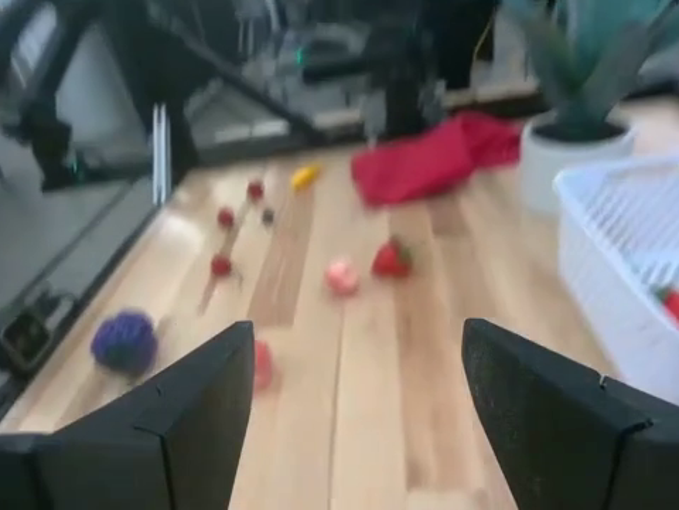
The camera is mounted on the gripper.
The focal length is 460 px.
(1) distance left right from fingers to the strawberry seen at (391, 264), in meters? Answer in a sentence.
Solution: The sideways correction needed to align the end effector with the strawberry seen at (391, 264) is 0.058 meters to the right.
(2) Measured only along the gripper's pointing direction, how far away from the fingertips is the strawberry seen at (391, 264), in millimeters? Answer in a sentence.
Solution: Along where the gripper points, the separation between its tips and the strawberry seen at (391, 264) is 294 millimeters.
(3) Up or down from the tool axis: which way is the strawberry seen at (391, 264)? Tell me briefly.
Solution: Move the gripper down.
